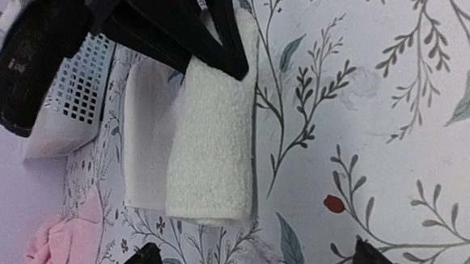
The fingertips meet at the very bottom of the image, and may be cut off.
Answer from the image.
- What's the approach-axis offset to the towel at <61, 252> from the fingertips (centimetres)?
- 12.5cm or so.
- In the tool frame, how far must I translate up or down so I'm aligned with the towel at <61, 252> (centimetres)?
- Move 21.7cm down.
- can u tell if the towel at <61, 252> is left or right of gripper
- Left!
